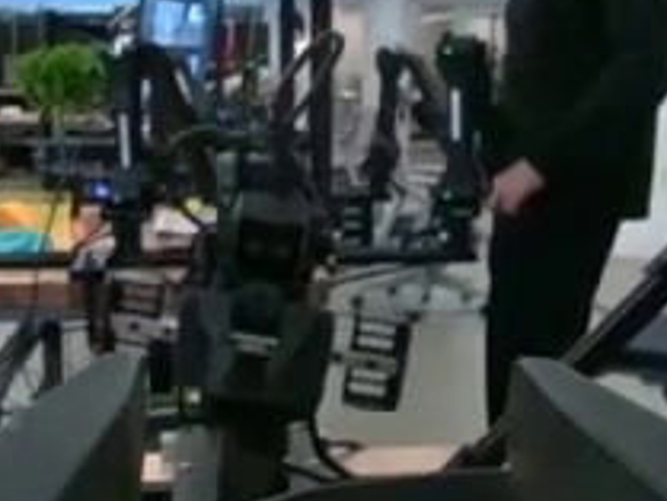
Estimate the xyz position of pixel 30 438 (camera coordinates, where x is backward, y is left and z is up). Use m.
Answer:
(-0.082, 0.025, -0.015)

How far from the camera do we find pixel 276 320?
0.619m

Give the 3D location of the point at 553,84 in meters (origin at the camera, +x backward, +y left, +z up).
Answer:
(-1.933, -0.398, 0.306)

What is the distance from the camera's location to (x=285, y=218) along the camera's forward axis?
626 mm

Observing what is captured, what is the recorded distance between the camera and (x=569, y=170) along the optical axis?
1.878 metres

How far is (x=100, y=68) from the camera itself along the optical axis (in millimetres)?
2643

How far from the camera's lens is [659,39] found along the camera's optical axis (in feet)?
6.120

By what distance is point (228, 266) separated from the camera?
0.632 m

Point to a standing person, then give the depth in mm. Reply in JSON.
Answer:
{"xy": [579, 62], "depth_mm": 1915}

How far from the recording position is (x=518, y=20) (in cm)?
200.5

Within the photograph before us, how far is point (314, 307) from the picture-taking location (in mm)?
608

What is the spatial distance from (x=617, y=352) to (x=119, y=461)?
29.72 inches
